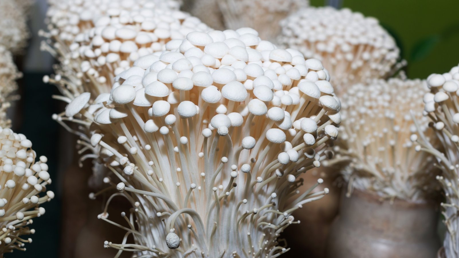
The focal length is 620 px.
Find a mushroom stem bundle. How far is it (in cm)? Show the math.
Pixel: (210, 145)
Edges: (91, 195), (330, 85)
Apparent size = √((330 - 91)² + (195 - 85)²) = 263 px
Actual size ≈ 13.5 cm
Distance = focal length · actual size / apparent size = 620 · 13.5 / 263 = 31.8 cm
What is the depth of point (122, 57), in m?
0.366
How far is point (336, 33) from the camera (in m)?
0.455
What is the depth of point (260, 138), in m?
0.314
